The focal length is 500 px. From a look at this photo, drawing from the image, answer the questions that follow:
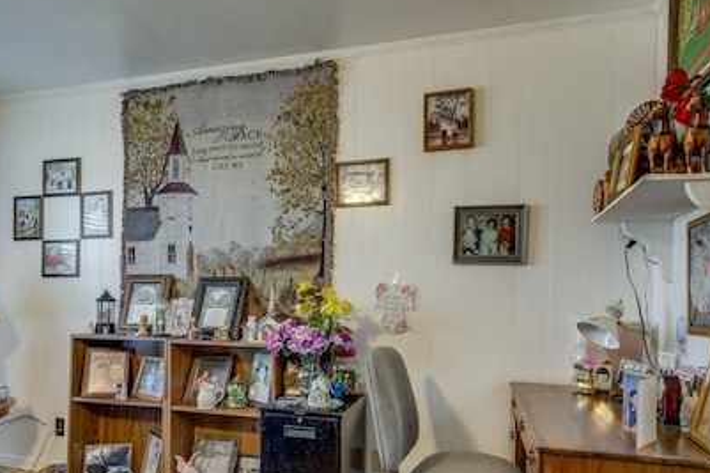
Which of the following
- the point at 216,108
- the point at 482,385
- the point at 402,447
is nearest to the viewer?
the point at 402,447

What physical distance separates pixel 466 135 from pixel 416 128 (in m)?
0.26

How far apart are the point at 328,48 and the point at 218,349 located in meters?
1.81

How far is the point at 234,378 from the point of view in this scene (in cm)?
277

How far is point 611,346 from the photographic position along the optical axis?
2.14 meters

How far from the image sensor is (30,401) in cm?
313

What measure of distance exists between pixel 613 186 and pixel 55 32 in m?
2.75

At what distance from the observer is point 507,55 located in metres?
2.69

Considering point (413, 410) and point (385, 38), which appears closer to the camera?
point (413, 410)

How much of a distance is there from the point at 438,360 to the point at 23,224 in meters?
2.89

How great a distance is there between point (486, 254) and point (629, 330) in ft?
2.35

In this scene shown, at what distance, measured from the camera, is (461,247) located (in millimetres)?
2609

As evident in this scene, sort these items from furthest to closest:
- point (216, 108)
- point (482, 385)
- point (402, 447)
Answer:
point (216, 108)
point (482, 385)
point (402, 447)

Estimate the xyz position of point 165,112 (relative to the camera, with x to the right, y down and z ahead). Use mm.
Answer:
(-1180, -755, 3120)

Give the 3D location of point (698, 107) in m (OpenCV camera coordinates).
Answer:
(1.01, -0.37, 1.61)

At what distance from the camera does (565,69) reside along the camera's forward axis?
262 cm

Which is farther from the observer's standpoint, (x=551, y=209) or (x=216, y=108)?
(x=216, y=108)

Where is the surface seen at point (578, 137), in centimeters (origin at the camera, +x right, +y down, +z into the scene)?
(107, -46, 256)

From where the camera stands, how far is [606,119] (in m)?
2.54

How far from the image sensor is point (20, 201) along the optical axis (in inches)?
131

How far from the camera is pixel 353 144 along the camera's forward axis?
2.83m

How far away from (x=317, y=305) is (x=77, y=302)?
1692 mm

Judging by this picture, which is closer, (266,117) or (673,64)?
(673,64)
